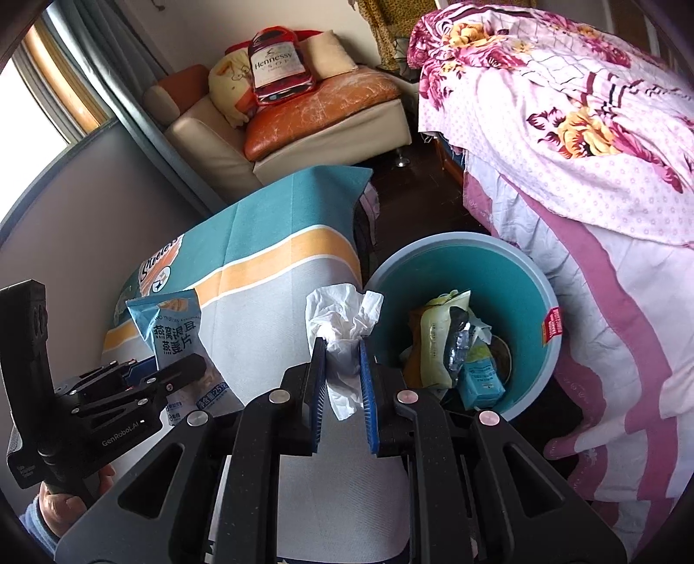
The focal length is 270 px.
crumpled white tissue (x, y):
x=342, y=325
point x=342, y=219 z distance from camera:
15 inches
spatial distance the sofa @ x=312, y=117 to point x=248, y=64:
22 inches
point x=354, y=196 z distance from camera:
18 inches
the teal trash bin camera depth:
11 inches
